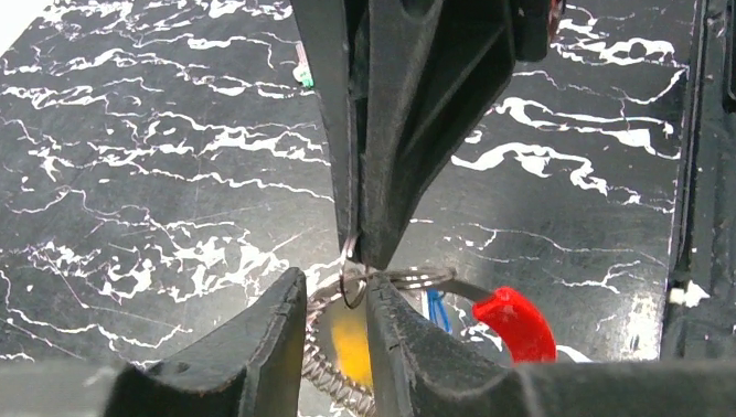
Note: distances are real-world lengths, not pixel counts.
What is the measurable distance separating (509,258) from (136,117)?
34.9 cm

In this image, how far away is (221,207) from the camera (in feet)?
1.15

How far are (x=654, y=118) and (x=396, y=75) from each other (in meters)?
0.26

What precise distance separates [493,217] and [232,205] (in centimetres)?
18.4

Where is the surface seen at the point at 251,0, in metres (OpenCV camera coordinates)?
(-0.120, -0.213, 0.486)

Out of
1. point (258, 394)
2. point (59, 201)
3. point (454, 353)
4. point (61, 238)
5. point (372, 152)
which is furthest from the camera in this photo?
point (59, 201)

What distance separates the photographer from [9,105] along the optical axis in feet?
1.61

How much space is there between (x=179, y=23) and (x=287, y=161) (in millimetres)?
252

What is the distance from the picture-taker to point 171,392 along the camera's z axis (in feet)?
0.13

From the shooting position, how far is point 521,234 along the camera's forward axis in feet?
0.94

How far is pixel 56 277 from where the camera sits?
34.9 cm

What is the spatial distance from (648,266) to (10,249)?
461 millimetres

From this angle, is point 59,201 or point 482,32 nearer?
point 482,32

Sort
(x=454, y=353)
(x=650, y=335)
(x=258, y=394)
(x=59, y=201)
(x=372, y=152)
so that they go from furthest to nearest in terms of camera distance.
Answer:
(x=59, y=201) > (x=650, y=335) > (x=372, y=152) > (x=454, y=353) > (x=258, y=394)

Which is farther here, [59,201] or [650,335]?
[59,201]

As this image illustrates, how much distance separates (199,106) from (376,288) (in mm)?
350

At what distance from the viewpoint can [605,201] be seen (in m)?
0.29

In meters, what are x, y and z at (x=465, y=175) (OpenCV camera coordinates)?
(0.063, -0.021, 0.317)

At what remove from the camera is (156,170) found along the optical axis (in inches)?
15.21

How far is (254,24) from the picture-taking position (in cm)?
46.1

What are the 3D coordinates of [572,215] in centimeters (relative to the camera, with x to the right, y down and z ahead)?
(11.9, 0.4, 28.6)

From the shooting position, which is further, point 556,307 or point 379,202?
point 556,307

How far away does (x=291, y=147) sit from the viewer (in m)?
0.36
